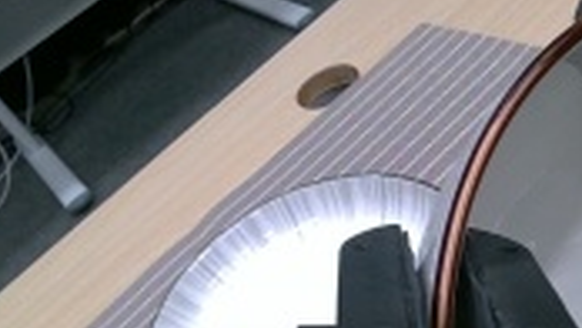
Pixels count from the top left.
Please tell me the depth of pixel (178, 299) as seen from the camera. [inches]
15.6 in

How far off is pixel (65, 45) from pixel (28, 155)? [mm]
449 mm

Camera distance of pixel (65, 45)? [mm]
2340 mm

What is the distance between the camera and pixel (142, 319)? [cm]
44.2 cm

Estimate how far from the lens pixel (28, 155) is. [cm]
204.0 cm

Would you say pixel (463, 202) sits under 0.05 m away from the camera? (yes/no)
no

